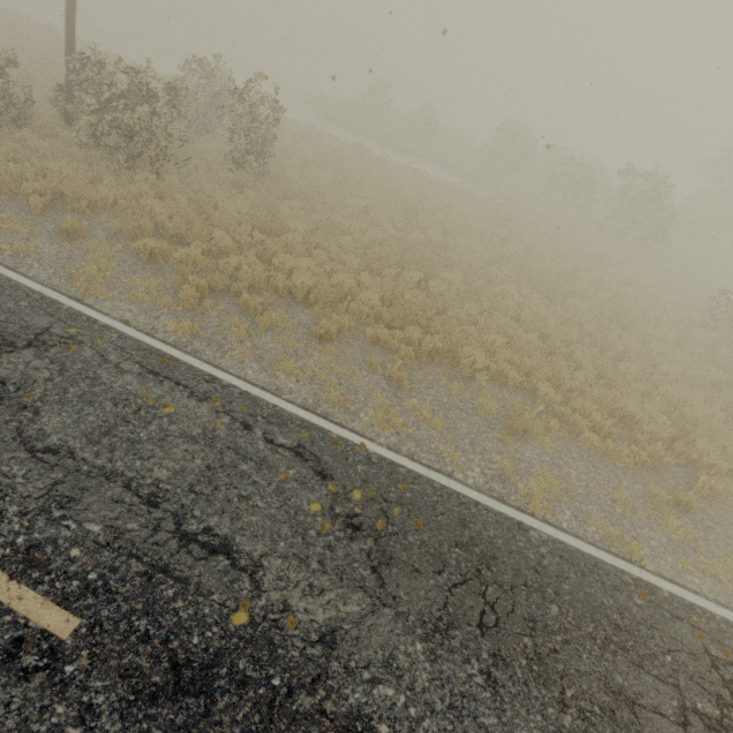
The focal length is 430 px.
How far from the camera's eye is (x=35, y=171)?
10.2 m

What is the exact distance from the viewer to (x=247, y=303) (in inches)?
337

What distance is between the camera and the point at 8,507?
14.3 feet

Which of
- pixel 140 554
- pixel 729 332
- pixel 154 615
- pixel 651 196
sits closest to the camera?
pixel 154 615

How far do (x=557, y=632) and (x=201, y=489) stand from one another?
14.5 feet

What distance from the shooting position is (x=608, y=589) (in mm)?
5863

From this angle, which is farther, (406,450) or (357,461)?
(406,450)

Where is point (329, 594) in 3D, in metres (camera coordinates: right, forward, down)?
(-0.40, 4.67, 2.40)

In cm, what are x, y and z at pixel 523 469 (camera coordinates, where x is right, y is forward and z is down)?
(261, 742, 170)

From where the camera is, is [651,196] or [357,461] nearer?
[357,461]

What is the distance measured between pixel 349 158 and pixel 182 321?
51.7 feet

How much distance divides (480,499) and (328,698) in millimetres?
3329

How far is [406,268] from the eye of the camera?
1205 cm

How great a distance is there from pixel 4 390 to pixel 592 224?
25.6 m

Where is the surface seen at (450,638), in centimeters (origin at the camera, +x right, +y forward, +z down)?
(88, 472, 285)

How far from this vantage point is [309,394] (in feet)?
23.9

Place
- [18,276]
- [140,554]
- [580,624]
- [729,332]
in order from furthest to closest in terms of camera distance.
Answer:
[729,332] > [18,276] > [580,624] > [140,554]

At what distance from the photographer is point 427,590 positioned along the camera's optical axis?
199 inches

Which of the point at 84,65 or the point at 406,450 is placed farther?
the point at 84,65

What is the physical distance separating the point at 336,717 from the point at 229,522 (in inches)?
82.8

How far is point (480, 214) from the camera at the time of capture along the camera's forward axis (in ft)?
61.9

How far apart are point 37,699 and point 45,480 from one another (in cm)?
208
